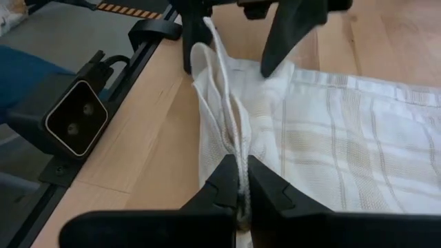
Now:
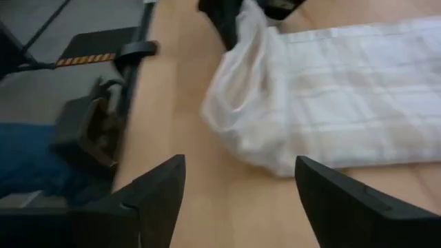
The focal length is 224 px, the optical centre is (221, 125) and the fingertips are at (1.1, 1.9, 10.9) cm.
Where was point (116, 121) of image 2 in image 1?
[99, 108]
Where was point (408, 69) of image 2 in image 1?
[421, 158]
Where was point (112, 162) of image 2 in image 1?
[84, 151]
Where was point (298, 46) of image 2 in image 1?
[301, 89]
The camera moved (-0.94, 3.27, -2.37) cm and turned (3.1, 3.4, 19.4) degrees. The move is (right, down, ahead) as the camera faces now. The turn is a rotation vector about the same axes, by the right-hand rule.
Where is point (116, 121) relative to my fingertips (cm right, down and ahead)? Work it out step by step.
In image 1: (99, 108)
Lens distortion: small
With the camera's turn undone = (99, 108) rotated by (-3.1, -3.4, -19.4) degrees = (84, 165)
Parallax in y = 165 - 121 = 44 px
Pixels from centre = 165 - 125 = 40 px
Depth = (focal length * move down - pixels from centre * move ahead) / parallax = (224 * 3.27 - 40 * (-2.37)) / 44 = (732.48 - (-94.8)) / 44 = 827.28 / 44 = 18.8 cm
Right of the camera = (x - centre x) * depth / focal length = (116 - 221) * 18.8 / 224 = -8.8 cm
Down from the camera = (y - centre y) * depth / focal length = (121 - 125) * 18.8 / 224 = -0.3 cm
Offset = (right, down, depth) - fingertips = (-8.8, -0.3, 18.8) - (1.1, 1.9, 10.9) = (-9.9, -2.2, 7.9) cm
Between the fingers? no
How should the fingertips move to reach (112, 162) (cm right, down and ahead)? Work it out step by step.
In image 1: (84, 151)
Lens distortion: small
With the camera's turn undone = (84, 151) rotated by (-3.1, -3.4, -19.4) degrees = (83, 213)
Parallax in y = 213 - 162 = 51 px
Pixels from centre = 213 - 125 = 88 px
Depth = (focal length * move down - pixels from centre * move ahead) / parallax = (224 * 3.27 - 88 * (-2.37)) / 51 = (732.48 - (-208.56)) / 51 = 941.04 / 51 = 18.5 cm
Right of the camera ~ -9.1 cm
Down from the camera ~ 3.2 cm
Offset = (right, down, depth) - fingertips = (-9.1, 3.2, 18.5) - (1.1, 1.9, 10.9) = (-10.2, 1.3, 7.6) cm
Between the fingers? no
